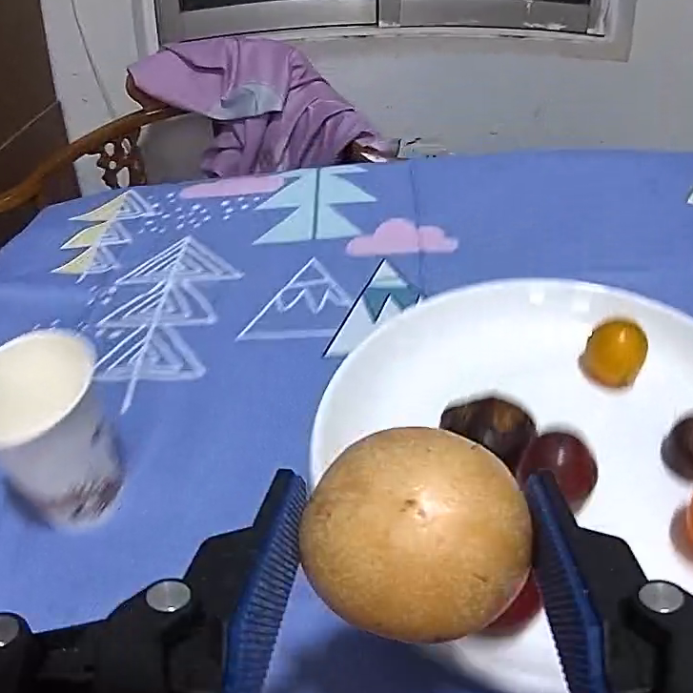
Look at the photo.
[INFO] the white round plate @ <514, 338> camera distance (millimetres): 352
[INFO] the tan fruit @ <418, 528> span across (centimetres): 4.3
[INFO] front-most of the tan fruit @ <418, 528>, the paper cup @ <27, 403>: tan fruit
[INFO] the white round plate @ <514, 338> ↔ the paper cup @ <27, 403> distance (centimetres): 27.4
